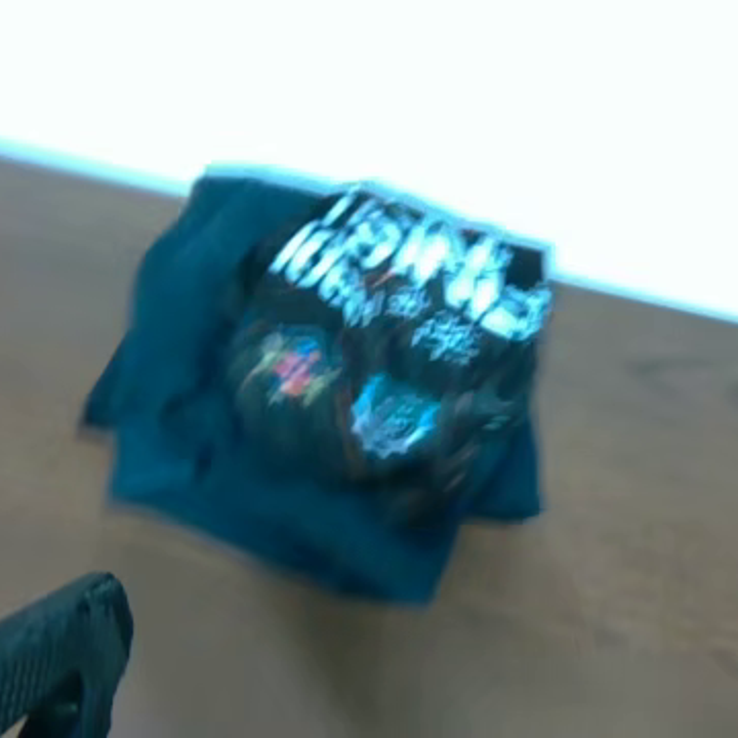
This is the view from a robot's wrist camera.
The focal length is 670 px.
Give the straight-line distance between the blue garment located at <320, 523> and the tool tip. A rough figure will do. 34 cm
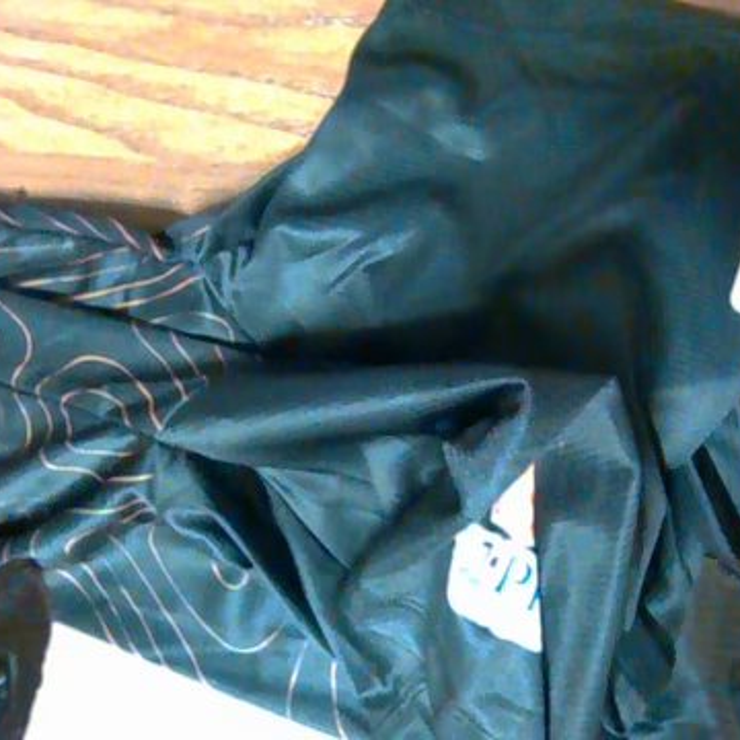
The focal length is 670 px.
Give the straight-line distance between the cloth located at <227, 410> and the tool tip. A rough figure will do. 15 cm
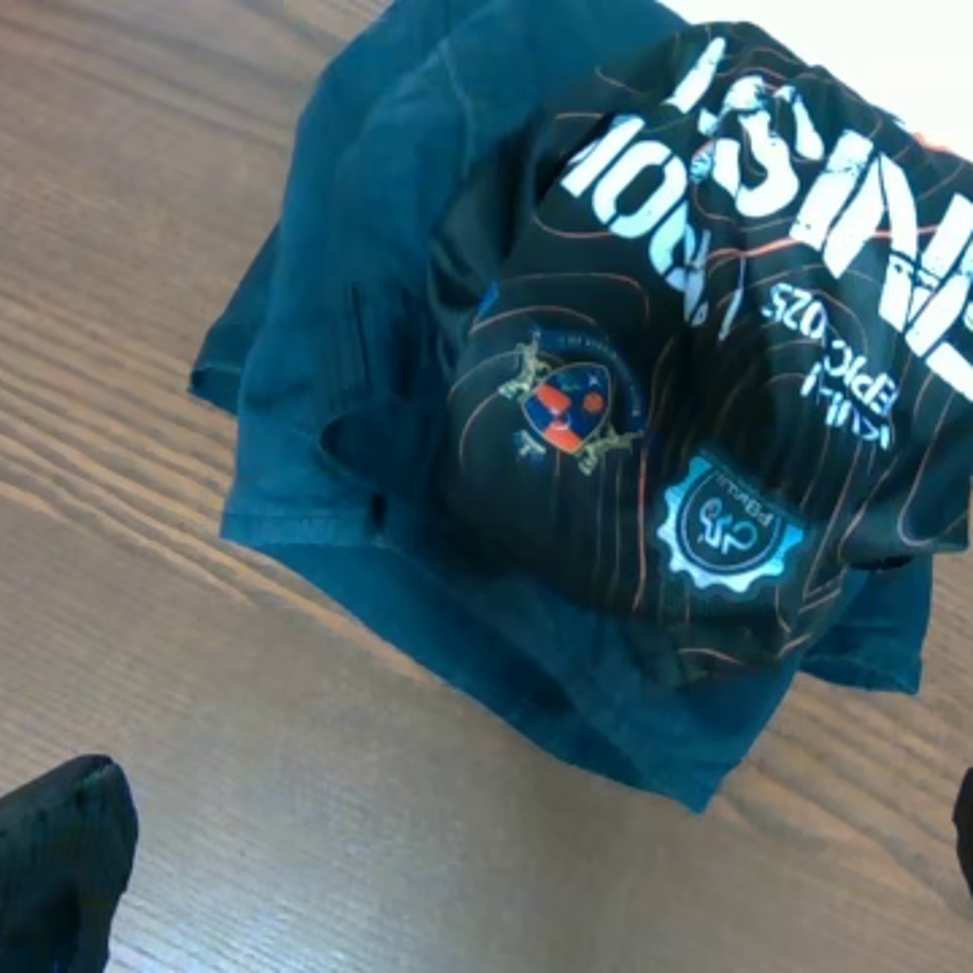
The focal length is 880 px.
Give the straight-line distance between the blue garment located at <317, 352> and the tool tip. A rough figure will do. 24 cm
